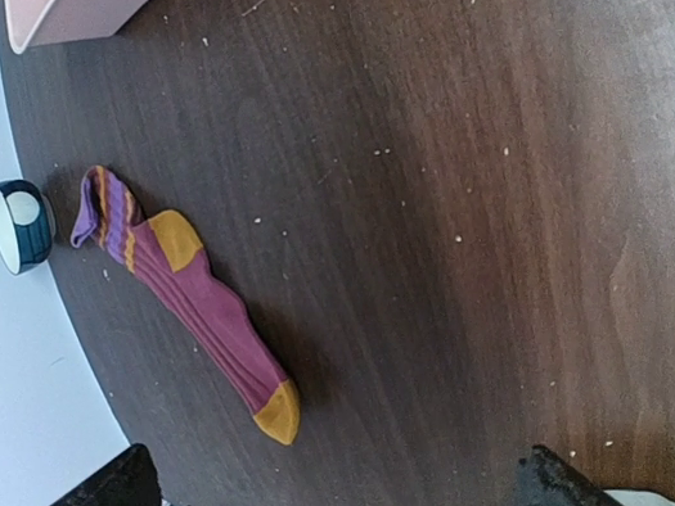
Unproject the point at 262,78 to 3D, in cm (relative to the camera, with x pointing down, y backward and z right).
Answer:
(-10.0, -23.2, -4.3)

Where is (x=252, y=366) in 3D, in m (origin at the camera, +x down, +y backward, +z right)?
(0.083, -0.303, -0.062)

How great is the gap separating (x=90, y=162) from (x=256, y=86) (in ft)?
0.736

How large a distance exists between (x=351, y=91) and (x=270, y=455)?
301 millimetres

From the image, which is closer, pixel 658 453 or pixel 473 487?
pixel 658 453

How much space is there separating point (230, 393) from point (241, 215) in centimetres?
16.4

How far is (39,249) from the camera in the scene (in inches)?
16.24

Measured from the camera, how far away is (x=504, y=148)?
7.04 inches

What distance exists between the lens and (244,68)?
237mm

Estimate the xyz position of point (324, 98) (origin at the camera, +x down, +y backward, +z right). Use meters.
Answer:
(-0.081, -0.217, -0.007)

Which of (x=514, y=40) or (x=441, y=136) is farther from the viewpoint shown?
(x=441, y=136)

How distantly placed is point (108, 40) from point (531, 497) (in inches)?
15.58

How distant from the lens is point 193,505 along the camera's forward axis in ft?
1.642

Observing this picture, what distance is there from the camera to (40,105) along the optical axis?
1.303 ft

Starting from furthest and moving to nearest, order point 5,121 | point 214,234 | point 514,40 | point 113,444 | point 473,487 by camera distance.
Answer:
point 113,444
point 5,121
point 214,234
point 473,487
point 514,40

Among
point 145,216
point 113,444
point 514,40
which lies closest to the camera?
point 514,40

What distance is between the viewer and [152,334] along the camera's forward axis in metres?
0.389

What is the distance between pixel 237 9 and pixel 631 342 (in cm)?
27.9

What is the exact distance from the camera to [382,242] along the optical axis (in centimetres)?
22.7

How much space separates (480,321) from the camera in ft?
0.692

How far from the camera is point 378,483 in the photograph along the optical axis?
0.952ft

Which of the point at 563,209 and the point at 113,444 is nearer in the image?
the point at 563,209

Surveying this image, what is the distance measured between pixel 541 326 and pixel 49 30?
345 mm
